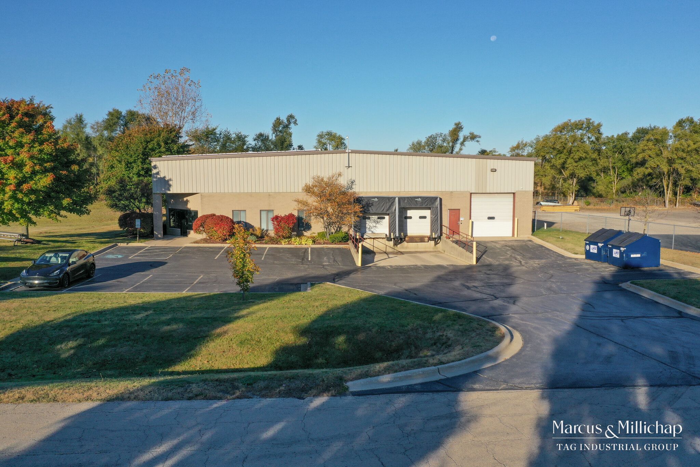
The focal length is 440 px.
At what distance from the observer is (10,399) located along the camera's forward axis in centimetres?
726

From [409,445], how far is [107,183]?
40.3 metres

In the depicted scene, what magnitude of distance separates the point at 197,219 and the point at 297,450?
27160 mm

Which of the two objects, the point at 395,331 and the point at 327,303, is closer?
the point at 395,331

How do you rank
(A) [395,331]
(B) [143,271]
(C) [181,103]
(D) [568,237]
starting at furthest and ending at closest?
1. (C) [181,103]
2. (D) [568,237]
3. (B) [143,271]
4. (A) [395,331]

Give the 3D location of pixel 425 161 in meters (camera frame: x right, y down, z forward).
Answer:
(5.57, -5.26, 32.62)

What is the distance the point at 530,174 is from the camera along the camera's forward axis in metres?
33.7

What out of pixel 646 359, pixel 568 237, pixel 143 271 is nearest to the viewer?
pixel 646 359

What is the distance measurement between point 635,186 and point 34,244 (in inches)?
3111

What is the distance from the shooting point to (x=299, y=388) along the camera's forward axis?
8.02 metres

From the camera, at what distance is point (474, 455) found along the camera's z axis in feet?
19.3

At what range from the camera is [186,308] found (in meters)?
14.3

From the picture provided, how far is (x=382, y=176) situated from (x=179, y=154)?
72.2ft

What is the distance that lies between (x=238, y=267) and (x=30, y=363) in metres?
6.41

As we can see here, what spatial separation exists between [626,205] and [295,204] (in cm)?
5643

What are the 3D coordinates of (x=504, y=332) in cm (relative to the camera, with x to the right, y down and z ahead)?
(409, 262, 1173)

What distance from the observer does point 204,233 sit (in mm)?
31062

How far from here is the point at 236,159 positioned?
105ft

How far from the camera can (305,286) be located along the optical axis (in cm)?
1919

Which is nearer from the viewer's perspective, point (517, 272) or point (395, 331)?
point (395, 331)

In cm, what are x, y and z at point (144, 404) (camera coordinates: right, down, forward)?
(-333, 277, 718)

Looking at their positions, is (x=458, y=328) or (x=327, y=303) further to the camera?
(x=327, y=303)

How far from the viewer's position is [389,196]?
31.6 meters
